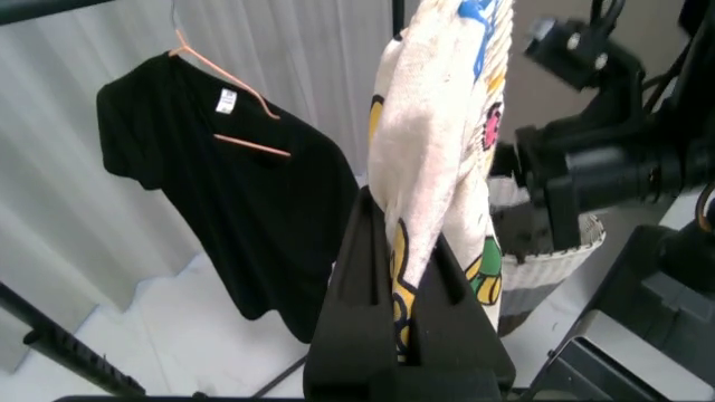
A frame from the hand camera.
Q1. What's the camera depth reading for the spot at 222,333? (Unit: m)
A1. 1.29 m.

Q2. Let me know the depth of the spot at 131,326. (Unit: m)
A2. 1.33 m.

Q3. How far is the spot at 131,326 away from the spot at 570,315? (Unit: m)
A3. 1.54 m.

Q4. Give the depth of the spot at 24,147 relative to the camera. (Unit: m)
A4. 0.99 m.

